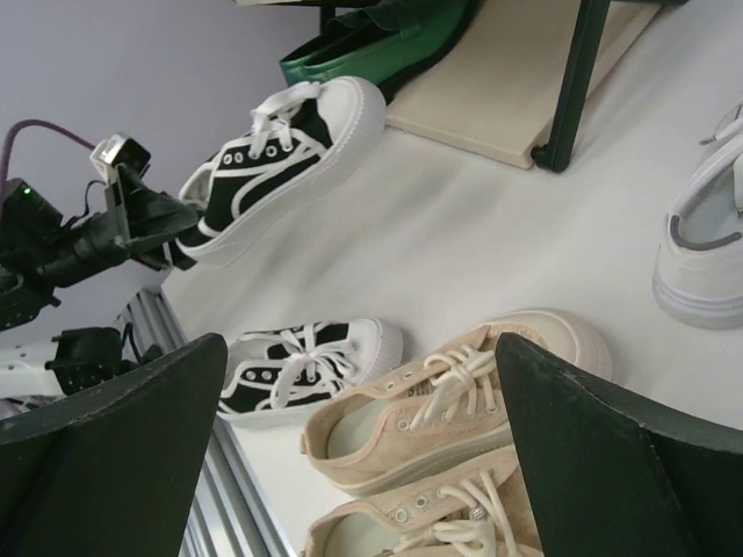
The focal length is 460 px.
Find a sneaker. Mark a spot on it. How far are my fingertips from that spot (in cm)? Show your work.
Where the fingertips would meet: at (360, 344), depth: about 14.9 cm
Sneaker: at (316, 130), depth: about 38.9 cm
Forward = object depth - fingertip depth = 38.9 - 14.9 = 24.0 cm
Right of the fingertips: about -4.4 cm
Down from the fingertips: about -15.0 cm
Straight-line distance = sqrt(forward^2 + right^2 + down^2) = sqrt(24.0^2 + (-4.4)^2 + (-15.0)^2) = 28.6 cm
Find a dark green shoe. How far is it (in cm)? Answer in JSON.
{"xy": [386, 43], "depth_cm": 59.1}
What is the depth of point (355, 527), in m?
0.334
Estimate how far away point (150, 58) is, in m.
0.760
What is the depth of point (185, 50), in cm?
78.2
